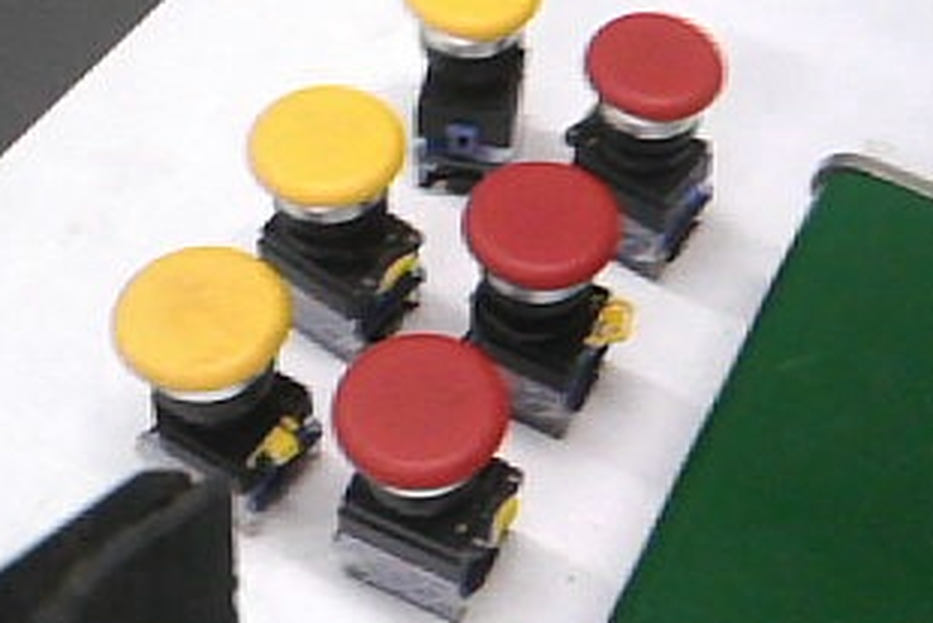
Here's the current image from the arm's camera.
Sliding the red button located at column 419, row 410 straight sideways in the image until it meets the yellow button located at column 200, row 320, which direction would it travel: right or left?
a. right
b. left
b
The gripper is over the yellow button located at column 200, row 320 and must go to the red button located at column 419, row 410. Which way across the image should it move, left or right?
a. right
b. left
a
